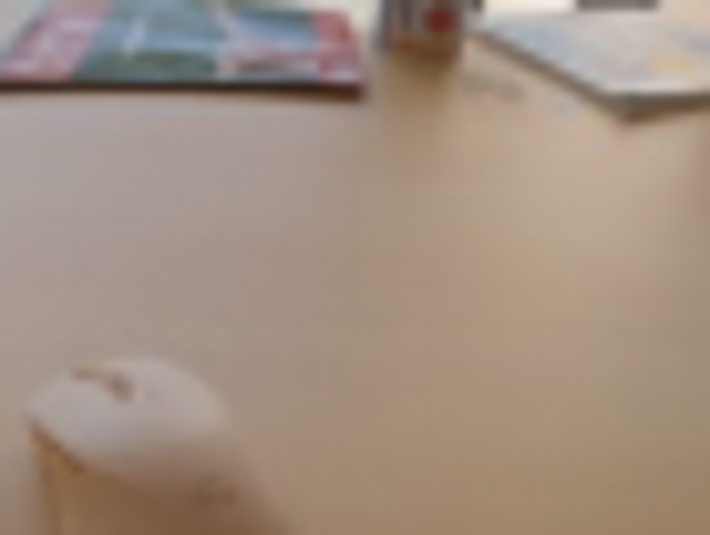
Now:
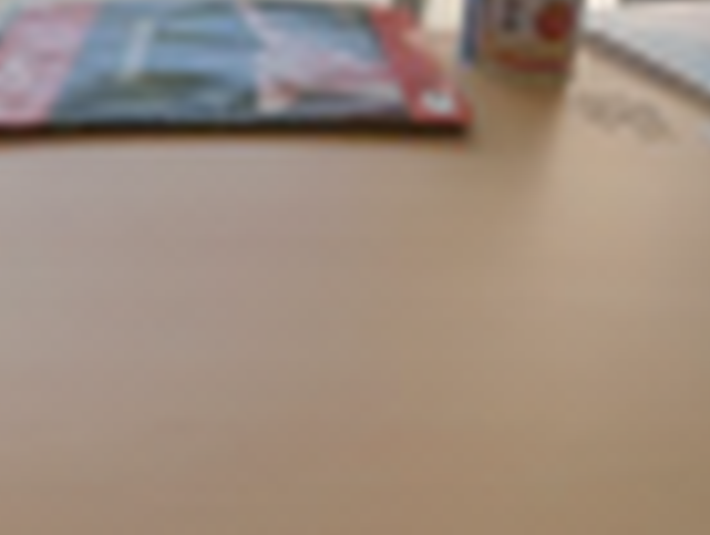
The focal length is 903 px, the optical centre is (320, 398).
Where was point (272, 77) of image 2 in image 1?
[229, 55]
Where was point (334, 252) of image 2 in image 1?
[254, 159]
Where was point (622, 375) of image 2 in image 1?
[432, 231]
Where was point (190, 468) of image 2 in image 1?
[146, 260]
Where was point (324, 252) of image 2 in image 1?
[247, 159]
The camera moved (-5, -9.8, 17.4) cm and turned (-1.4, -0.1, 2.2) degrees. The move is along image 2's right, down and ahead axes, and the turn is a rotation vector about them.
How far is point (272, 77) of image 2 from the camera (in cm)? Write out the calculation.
Match in image 1: (229, 55)
Lens distortion: too large to triangulate
Depth ~ 46.8 cm
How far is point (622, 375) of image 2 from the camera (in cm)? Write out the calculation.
Match in image 1: (432, 231)
Lens distortion: too large to triangulate
Depth ~ 31.2 cm
